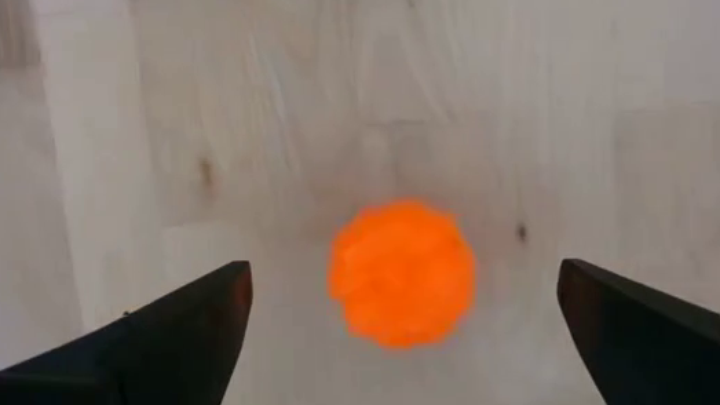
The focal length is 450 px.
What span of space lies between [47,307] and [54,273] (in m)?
0.019

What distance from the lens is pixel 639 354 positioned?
0.257ft

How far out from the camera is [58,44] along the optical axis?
0.211 m

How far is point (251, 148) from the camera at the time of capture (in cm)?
20.3

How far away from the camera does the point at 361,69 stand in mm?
191

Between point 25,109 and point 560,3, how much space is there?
251mm

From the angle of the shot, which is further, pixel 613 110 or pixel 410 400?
pixel 410 400

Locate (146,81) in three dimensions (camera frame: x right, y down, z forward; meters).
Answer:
(-0.100, -0.056, 0.207)

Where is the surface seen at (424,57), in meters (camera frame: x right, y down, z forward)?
(0.027, -0.061, 0.187)

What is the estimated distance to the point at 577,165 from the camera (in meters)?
0.183

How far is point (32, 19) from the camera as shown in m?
0.211

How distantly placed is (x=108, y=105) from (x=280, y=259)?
0.110m

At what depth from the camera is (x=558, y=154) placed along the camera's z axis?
183 millimetres

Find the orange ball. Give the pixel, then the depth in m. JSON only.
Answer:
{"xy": [402, 289], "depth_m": 0.173}

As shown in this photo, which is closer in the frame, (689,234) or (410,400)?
(689,234)

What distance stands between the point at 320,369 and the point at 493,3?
179 mm

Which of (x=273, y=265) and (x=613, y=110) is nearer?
(x=613, y=110)

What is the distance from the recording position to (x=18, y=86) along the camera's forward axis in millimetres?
217
